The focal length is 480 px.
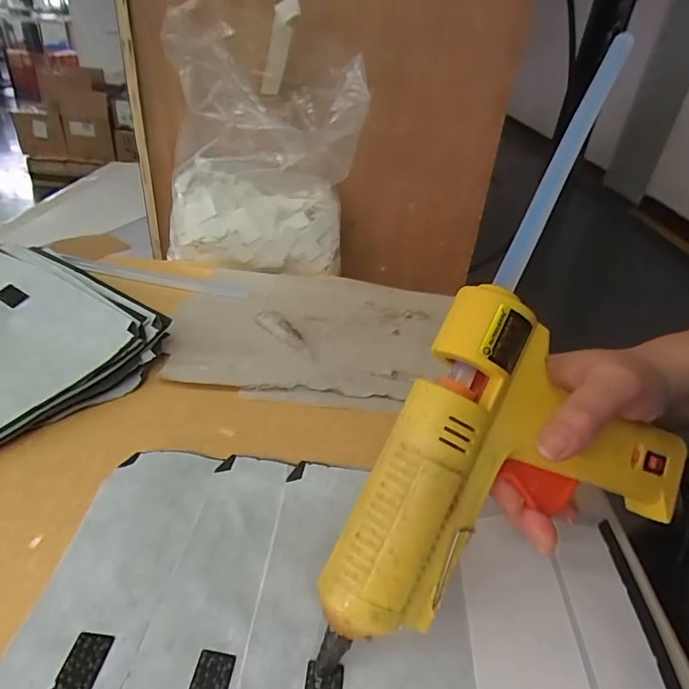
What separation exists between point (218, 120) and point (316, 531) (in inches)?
14.24

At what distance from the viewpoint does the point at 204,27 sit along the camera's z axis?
0.46m

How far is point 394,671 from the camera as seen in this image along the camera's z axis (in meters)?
0.21

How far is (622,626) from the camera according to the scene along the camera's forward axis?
0.790ft

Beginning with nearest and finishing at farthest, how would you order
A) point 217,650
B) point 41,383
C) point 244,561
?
point 217,650 < point 244,561 < point 41,383

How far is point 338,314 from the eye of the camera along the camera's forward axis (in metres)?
0.47

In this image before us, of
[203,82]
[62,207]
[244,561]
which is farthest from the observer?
[62,207]

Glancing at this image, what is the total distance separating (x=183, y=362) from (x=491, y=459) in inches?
10.24

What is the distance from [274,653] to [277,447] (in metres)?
0.13

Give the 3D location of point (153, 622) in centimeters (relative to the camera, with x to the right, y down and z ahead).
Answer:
(-9.0, 13.1, 22.4)

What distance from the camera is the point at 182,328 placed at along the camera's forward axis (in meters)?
0.43

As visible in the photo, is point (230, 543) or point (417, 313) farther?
point (417, 313)

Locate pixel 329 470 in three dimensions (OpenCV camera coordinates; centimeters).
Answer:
(-1.0, 8.0, 30.3)

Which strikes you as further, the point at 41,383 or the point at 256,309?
the point at 256,309

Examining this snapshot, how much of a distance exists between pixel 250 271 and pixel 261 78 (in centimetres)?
19.8

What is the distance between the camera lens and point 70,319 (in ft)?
1.22

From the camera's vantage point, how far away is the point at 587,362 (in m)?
0.25

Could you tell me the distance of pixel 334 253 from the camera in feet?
1.76

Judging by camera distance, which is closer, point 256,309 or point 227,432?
point 227,432

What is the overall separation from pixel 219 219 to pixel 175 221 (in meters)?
0.08

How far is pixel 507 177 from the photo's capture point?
614mm

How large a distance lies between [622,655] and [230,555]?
19.9 centimetres

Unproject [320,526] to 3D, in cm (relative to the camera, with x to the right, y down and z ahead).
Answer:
(-1.4, 10.4, 27.2)
